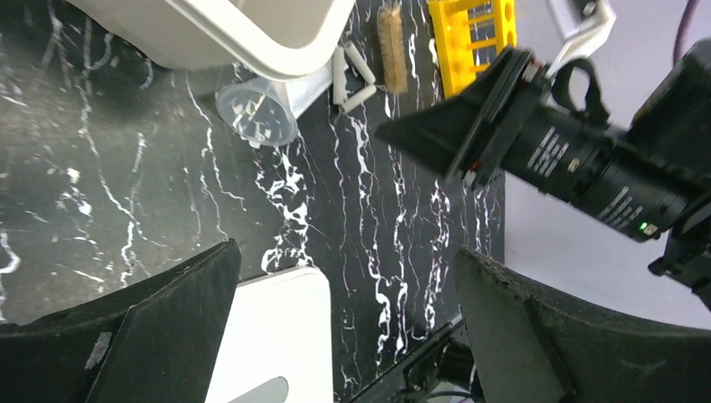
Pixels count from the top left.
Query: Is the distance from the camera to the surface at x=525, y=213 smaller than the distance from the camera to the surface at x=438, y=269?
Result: no
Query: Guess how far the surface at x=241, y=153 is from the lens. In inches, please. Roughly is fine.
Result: 12 inches
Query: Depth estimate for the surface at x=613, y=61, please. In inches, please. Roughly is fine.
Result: 23 inches
